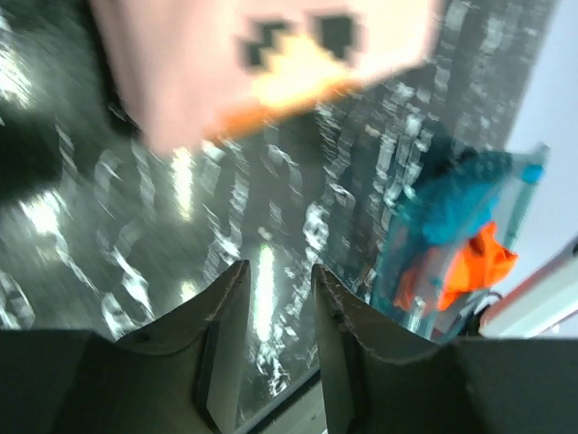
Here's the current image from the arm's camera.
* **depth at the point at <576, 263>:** 41.7 centimeters
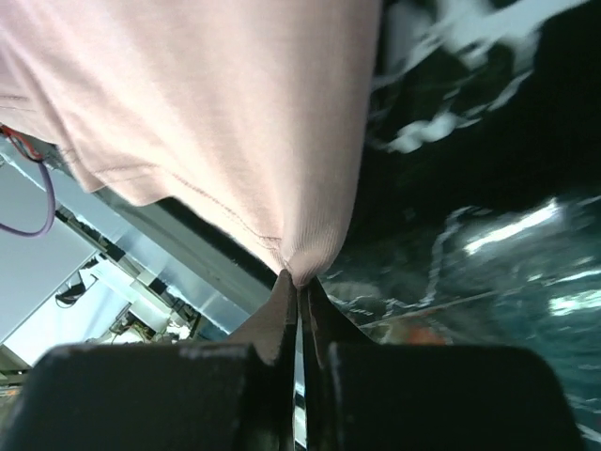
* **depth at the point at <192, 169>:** 13.3 centimeters
